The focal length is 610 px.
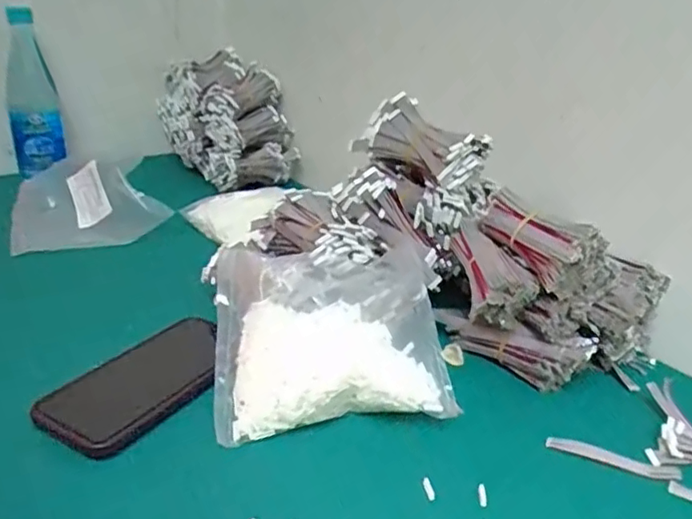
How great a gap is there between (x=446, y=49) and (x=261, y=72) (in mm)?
339

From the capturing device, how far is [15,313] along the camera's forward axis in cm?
70.7

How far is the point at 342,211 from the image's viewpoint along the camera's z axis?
1.745ft

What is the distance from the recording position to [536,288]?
1.570 ft

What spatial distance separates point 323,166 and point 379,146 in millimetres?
410

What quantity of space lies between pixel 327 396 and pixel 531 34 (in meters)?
0.446

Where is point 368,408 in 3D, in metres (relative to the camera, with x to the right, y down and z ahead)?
(0.016, 0.107, 0.436)

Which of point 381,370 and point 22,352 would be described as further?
point 22,352

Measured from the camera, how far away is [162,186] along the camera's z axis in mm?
920

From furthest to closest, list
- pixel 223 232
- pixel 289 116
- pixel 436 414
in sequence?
pixel 289 116, pixel 223 232, pixel 436 414

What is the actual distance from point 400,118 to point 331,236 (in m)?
0.141

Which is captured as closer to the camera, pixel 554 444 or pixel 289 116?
pixel 554 444

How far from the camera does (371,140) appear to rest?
573 millimetres

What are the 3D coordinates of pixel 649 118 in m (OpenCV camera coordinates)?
(0.289, -0.134, 0.578)

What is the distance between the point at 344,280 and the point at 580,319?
0.188 m

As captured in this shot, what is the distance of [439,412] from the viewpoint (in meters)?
0.421

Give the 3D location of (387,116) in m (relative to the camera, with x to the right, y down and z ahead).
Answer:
(0.038, -0.133, 0.564)

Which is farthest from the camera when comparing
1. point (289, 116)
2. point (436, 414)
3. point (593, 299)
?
point (289, 116)

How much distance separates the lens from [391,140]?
57.5 cm

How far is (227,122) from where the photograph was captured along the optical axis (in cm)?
87.5

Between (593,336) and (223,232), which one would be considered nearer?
(593,336)

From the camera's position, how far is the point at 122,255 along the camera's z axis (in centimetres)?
68.3

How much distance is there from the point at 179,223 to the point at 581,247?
17.30 inches
